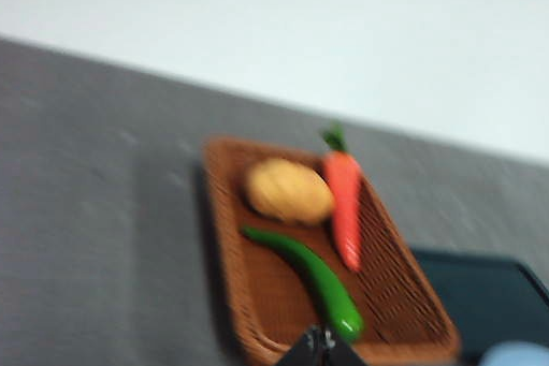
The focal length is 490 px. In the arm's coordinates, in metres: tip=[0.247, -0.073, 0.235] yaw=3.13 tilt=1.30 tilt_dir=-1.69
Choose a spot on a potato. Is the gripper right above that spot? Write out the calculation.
Potato: pixel (287, 191)
Spot straight below the gripper: below the picture
Error right in the picture ~ 0.024 m
Error up in the picture ~ 0.339 m
Picture right, in the arm's axes = (cos(yaw), sin(yaw)) = (cos(3.13), sin(3.13)) = (-1.000, 0.012)
Picture up, in the arm's axes = (-sin(yaw), cos(yaw)) = (-0.012, -1.000)
Move = error right * picture right + error up * picture up = 0.024 * (-1.000, 0.012) + 0.339 * (-0.012, -1.000) = (-0.028, -0.339) m
Goal = tip + move = (0.247, -0.073) + (-0.028, -0.339) = (0.219, -0.412) m
Distance to move = sqrt((-0.028)**2 + (-0.339)**2) = 0.340 m
Lined up (within 0.02 m)? 0.340 >= 0.02, so no
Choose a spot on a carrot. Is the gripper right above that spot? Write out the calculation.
Carrot: pixel (342, 172)
Spot straight below the gripper: below the picture
Error right in the picture ~ 0.080 m
Error up in the picture ~ 0.389 m
Picture right, in the arm's axes = (cos(yaw), sin(yaw)) = (cos(3.13), sin(3.13)) = (-1.000, 0.012)
Picture up, in the arm's axes = (-sin(yaw), cos(yaw)) = (-0.012, -1.000)
Move = error right * picture right + error up * picture up = 0.080 * (-1.000, 0.012) + 0.389 * (-0.012, -1.000) = (-0.085, -0.388) m
Goal = tip + move = (0.247, -0.073) + (-0.085, -0.388) = (0.162, -0.461) m
Distance to move = sqrt((-0.085)**2 + (-0.388)**2) = 0.397 m
Lined up (within 0.02 m)? 0.397 >= 0.02, so no
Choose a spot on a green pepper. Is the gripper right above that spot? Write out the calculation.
Green pepper: pixel (342, 315)
Spot straight below the gripper: below the picture
Error right in the picture ~ 0.087 m
Error up in the picture ~ 0.203 m
Picture right, in the arm's axes = (cos(yaw), sin(yaw)) = (cos(3.13), sin(3.13)) = (-1.000, 0.012)
Picture up, in the arm's axes = (-sin(yaw), cos(yaw)) = (-0.012, -1.000)
Move = error right * picture right + error up * picture up = 0.087 * (-1.000, 0.012) + 0.203 * (-0.012, -1.000) = (-0.089, -0.202) m
Goal = tip + move = (0.247, -0.073) + (-0.089, -0.202) = (0.158, -0.275) m
Distance to move = sqrt((-0.089)**2 + (-0.202)**2) = 0.221 m
Lined up (within 0.02 m)? 0.221 >= 0.02, so no
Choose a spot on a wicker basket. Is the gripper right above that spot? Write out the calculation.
Wicker basket: pixel (409, 327)
Spot straight below the gripper: below the picture
Error right in the picture ~ 0.156 m
Error up in the picture ~ 0.216 m
Picture right, in the arm's axes = (cos(yaw), sin(yaw)) = (cos(3.13), sin(3.13)) = (-1.000, 0.012)
Picture up, in the arm's axes = (-sin(yaw), cos(yaw)) = (-0.012, -1.000)
Move = error right * picture right + error up * picture up = 0.156 * (-1.000, 0.012) + 0.216 * (-0.012, -1.000) = (-0.159, -0.214) m
Goal = tip + move = (0.247, -0.073) + (-0.159, -0.214) = (0.088, -0.287) m
Distance to move = sqrt((-0.159)**2 + (-0.214)**2) = 0.267 m
Lined up (within 0.02 m)? 0.267 >= 0.02, so no
